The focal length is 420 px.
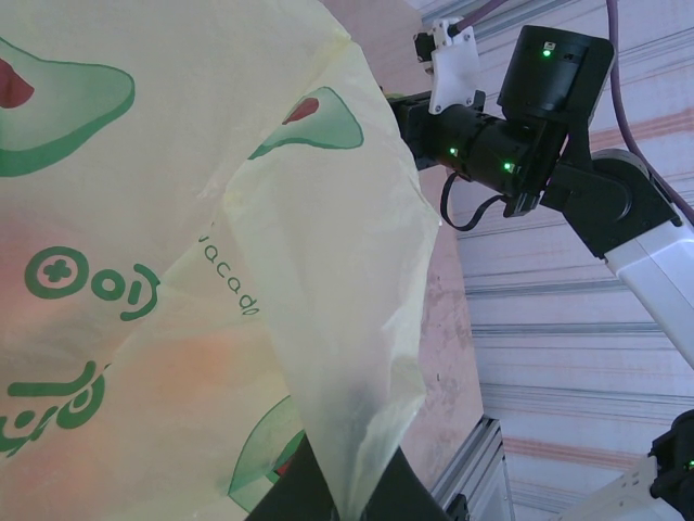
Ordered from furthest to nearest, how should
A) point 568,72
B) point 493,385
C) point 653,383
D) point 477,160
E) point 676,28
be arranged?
1. point 493,385
2. point 653,383
3. point 676,28
4. point 477,160
5. point 568,72

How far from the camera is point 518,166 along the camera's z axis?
325 mm

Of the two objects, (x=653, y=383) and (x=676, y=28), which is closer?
(x=676, y=28)

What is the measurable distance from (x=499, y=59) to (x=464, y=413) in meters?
0.59

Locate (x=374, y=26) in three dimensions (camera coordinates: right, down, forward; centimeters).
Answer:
(4.4, -31.9, 57.9)

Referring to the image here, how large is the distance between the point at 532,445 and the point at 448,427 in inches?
10.22

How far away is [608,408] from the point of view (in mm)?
692

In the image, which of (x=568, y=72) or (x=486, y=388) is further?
(x=486, y=388)

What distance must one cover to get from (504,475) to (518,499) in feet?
0.20

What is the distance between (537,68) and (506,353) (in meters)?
0.58

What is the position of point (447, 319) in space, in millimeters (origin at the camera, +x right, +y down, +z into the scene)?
(165, 97, 666)

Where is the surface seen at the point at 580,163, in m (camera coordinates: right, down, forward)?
(0.178, -0.071, 0.314)

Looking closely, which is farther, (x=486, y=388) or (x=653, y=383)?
(x=486, y=388)

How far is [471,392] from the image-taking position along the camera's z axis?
71.2 cm

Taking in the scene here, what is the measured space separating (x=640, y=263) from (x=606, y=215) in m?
0.04

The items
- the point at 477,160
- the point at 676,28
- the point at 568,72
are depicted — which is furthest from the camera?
the point at 676,28

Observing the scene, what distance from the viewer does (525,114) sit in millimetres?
325

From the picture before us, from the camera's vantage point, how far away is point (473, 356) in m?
0.74

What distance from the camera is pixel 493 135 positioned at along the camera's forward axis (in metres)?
0.34

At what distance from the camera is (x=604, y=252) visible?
317mm

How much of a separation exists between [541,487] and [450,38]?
798 mm

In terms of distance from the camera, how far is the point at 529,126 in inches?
13.00

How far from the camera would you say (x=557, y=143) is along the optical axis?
1.049ft
